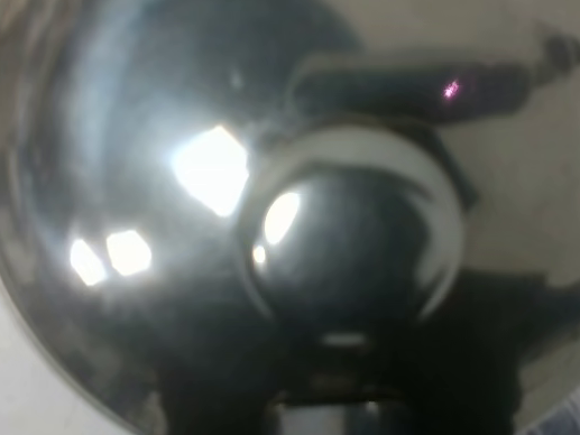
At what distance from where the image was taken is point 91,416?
16.6cm

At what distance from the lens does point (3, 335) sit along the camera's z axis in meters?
0.160

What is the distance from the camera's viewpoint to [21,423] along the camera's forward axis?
0.165 metres

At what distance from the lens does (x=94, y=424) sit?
0.167m

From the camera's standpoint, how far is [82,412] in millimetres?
166
